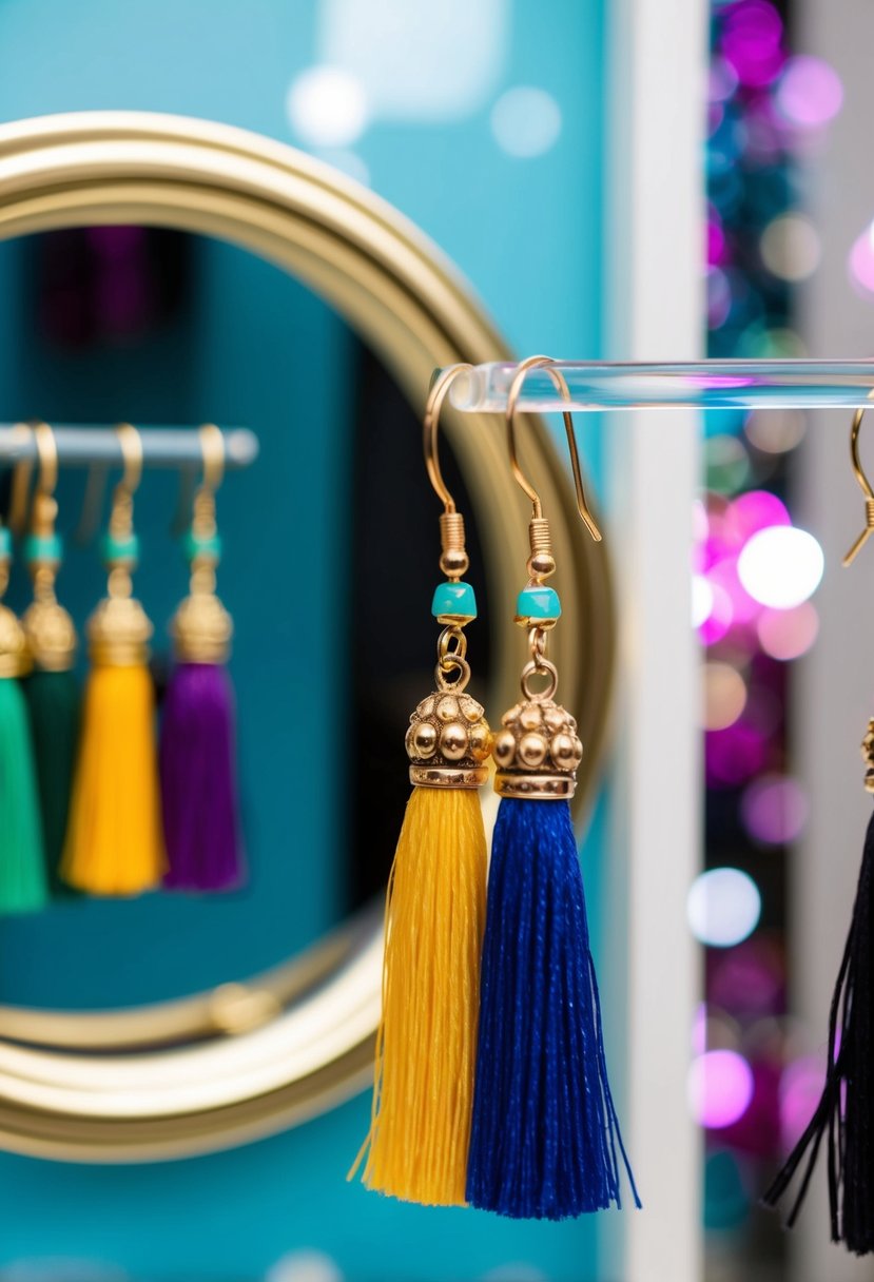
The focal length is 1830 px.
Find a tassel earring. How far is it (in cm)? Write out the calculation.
Position in the image: (537, 939)
Edges: (537, 356), (543, 1216)
Size in pixels = sqrt((543 - 537)**2 + (1216 - 356)**2) = 860 px
True size ~ 8.4 cm
Depth = focal length * true size / size in pixels = 1830 * 8.4 / 860 = 17.9 cm
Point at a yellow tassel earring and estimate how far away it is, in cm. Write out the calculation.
Position in the image: (433, 910)
Edges: (421, 1199), (465, 366)
Size in pixels = sqrt((465 - 421)**2 + (1199 - 366)**2) = 834 px
True size ~ 8.4 cm
Depth = focal length * true size / size in pixels = 1830 * 8.4 / 834 = 18.4 cm
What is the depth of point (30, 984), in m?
0.248
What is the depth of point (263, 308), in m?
0.252
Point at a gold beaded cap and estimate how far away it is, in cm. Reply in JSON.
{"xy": [449, 742], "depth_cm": 18.2}
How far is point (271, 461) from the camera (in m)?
0.254
